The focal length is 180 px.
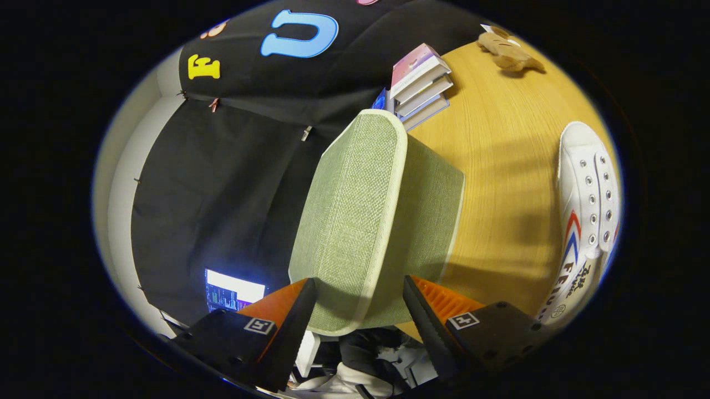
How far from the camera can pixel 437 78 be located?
0.245m

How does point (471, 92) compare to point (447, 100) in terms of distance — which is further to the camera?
point (447, 100)

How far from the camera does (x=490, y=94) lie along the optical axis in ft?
0.668

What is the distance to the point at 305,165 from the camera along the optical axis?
0.963 meters

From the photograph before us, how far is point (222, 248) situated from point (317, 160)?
2.597ft

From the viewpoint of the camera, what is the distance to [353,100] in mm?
779

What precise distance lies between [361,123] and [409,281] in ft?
0.542

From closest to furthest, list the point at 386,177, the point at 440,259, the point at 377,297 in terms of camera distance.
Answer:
the point at 386,177 < the point at 377,297 < the point at 440,259

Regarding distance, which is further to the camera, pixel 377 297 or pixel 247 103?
pixel 247 103

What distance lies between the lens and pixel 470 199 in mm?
232

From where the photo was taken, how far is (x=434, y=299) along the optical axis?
10.0 centimetres

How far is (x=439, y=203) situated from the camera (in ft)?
0.712

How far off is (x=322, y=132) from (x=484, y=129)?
3.082ft

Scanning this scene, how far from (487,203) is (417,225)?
11.1 cm

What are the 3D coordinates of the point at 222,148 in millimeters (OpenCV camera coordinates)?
(-784, -380, 773)

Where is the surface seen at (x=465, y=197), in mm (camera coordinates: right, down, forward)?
(160, -17, 242)

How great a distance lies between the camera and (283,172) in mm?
916

